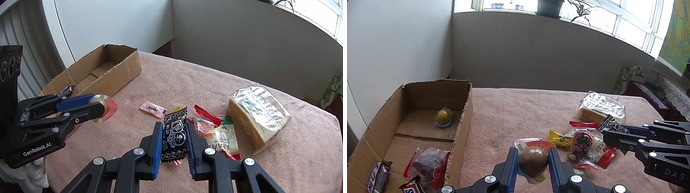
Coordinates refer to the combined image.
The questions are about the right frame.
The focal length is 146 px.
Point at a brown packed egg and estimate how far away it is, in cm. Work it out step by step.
Pixel: (533, 162)
Opposite edges: (522, 150), (543, 171)
Size in the image = √((543 - 522)² + (171 - 150)²) = 30 px
True size ≈ 2.4 cm
Distance from the camera = focal length × true size / size in the image = 146 × 2.4 / 30 = 11.7 cm
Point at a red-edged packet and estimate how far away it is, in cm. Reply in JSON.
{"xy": [428, 162], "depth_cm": 12.9}
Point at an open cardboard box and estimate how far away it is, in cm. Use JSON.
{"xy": [460, 127], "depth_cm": 15.5}
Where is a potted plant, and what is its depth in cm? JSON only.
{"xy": [549, 4], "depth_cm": 58.3}
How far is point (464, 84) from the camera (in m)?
0.236
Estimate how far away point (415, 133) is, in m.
0.193
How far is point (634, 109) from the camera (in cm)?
39.7
